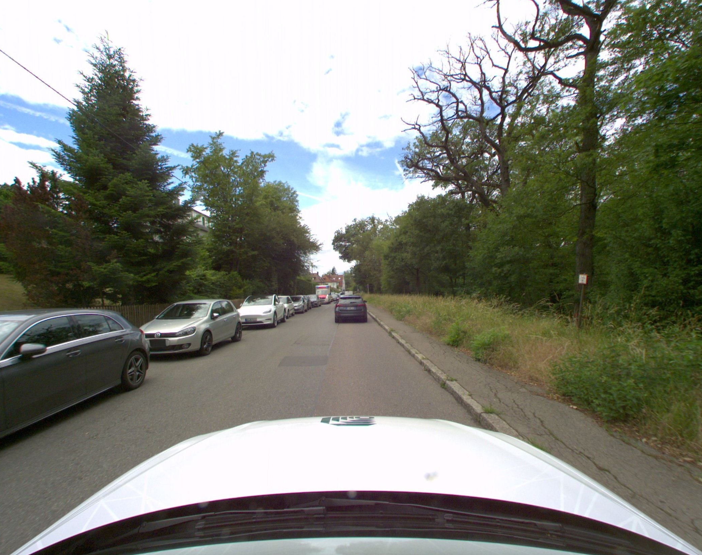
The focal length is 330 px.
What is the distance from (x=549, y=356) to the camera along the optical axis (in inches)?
203

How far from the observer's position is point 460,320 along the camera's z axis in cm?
1092

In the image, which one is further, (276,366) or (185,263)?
(185,263)

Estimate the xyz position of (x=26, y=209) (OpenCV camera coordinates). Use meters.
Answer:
(-9.57, -1.96, 9.48)

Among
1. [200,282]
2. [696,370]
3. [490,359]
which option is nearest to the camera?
[696,370]

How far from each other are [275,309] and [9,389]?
12.3 metres

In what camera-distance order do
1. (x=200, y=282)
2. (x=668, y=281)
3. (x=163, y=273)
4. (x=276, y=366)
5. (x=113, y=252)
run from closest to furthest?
(x=276, y=366)
(x=668, y=281)
(x=113, y=252)
(x=163, y=273)
(x=200, y=282)

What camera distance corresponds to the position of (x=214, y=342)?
911 cm

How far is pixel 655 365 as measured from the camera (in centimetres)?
358

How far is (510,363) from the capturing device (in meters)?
5.95

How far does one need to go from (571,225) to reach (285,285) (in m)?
29.8

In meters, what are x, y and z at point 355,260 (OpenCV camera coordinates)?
(0.67, -3.39, 68.19)

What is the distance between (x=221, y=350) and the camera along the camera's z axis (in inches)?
360

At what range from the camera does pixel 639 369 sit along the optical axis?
3.64 m

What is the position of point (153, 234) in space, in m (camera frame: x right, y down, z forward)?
(-6.85, -1.46, 11.20)

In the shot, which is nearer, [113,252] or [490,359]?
[490,359]

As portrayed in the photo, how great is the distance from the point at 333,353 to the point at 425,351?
2.29m

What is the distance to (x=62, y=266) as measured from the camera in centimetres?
996

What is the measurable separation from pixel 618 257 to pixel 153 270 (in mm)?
15059

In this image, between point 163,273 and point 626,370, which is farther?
point 163,273

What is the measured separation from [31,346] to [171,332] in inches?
172

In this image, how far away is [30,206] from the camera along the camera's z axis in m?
9.46

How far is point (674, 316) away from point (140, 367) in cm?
1102
